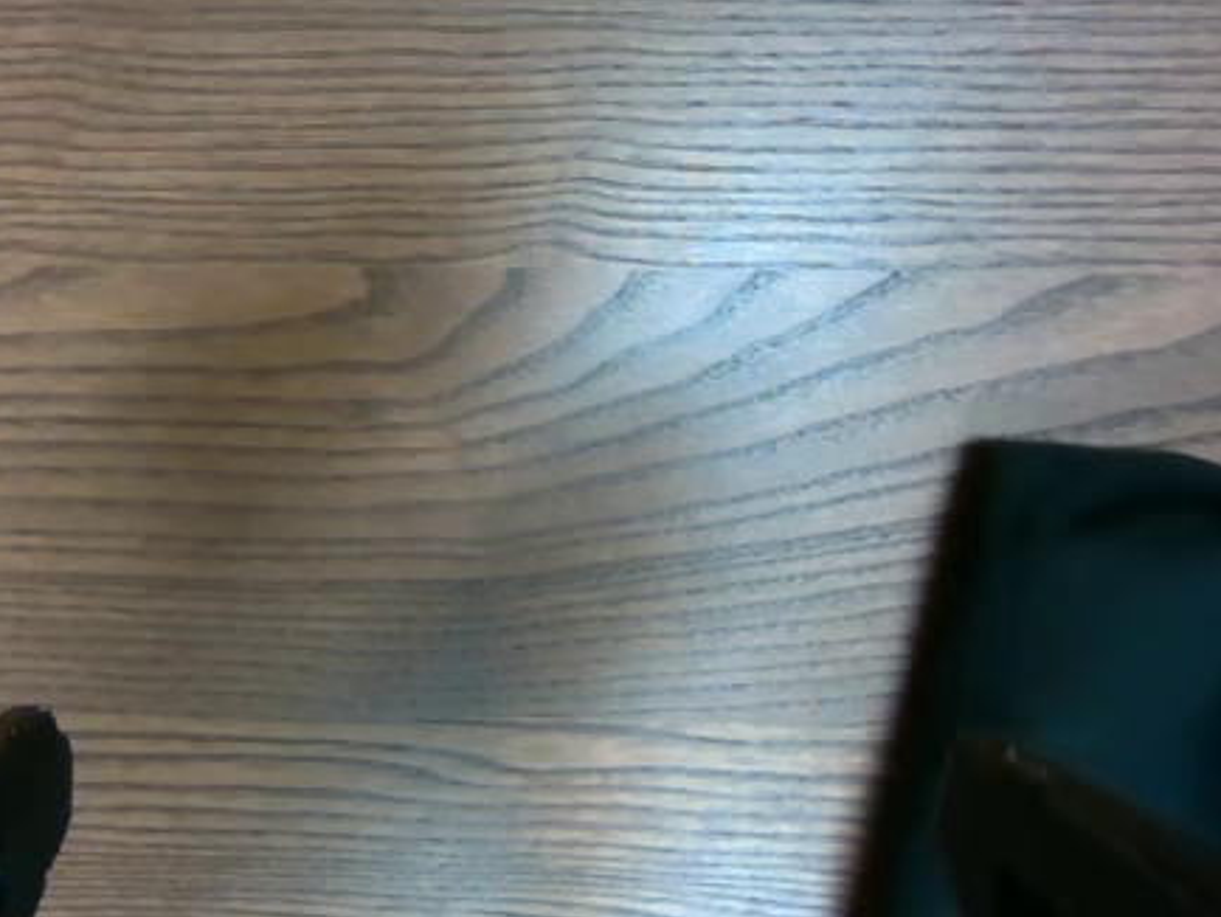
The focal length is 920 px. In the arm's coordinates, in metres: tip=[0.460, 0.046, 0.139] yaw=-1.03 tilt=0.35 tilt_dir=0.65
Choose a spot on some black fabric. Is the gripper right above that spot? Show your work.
Black fabric: at (1166, 631)
Going straight down, the gripper lands at: (526, 505)
Offset right in the picture ~ 0.163 m
Offset up in the picture ~ -0.028 m
Picture right, in the arm's axes = (cos(yaw), sin(yaw)) = (cos(-1.03), sin(-1.03)) = (0.515, -0.857)
Picture up, in the arm's axes = (-sin(yaw), cos(yaw)) = (0.857, 0.515)
Move = offset right * picture right + offset up * picture up = 0.163 * (0.515, -0.857) + (-0.028) * (0.857, 0.515) = (0.060, -0.154) m
New position = tip + move = (0.460, 0.046) + (0.060, -0.154) = (0.520, -0.108) m
Distance to move = sqrt(0.060**2 + (-0.154)**2) = 0.165 m
Lined up (within 0.02 m)? 0.165 >= 0.02, so no
